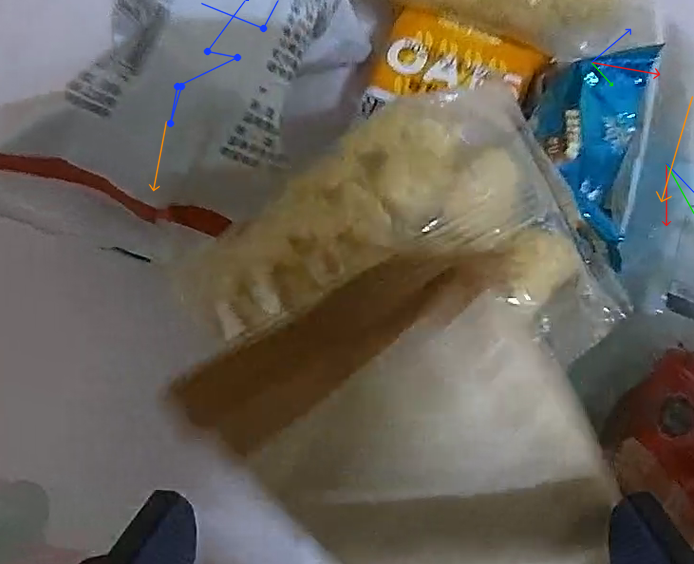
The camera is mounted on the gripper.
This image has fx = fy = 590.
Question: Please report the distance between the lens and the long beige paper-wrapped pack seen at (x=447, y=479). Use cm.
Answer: 9.9

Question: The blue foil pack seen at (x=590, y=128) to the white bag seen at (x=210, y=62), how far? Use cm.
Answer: 9.2

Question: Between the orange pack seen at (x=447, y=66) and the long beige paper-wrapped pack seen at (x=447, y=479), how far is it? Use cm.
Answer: 11.2

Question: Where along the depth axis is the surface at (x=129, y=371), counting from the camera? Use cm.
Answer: 15.9

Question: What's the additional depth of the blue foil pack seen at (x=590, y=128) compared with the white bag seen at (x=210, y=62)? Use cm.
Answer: 2.6

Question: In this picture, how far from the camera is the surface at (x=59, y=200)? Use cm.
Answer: 11.7

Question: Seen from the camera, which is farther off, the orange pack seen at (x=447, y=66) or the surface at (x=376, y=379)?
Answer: orange pack seen at (x=447, y=66)

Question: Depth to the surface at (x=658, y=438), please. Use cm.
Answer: 11.5

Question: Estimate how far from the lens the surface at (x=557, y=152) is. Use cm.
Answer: 12.7

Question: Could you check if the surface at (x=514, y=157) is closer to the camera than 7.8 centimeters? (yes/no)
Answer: No.

